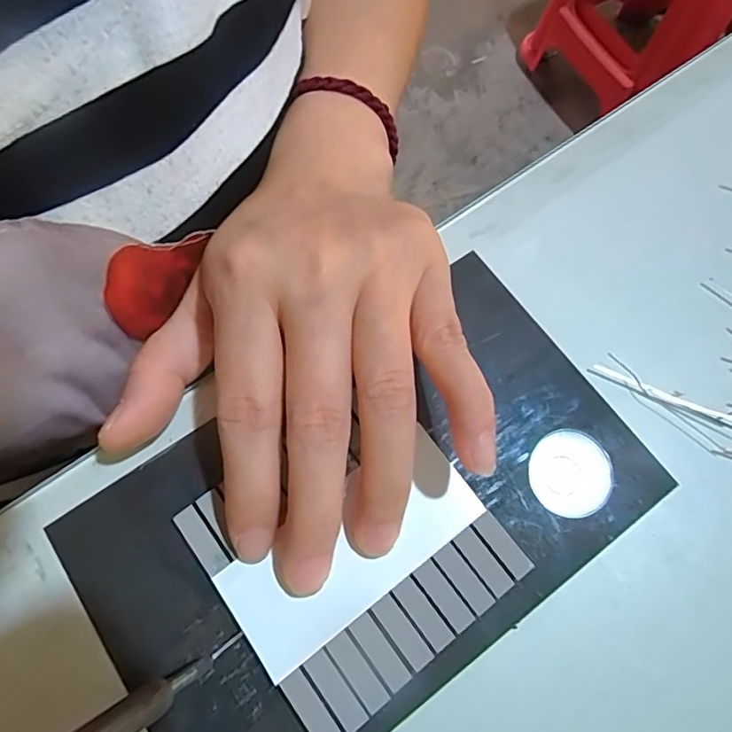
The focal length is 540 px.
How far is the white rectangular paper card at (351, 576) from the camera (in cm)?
16.5
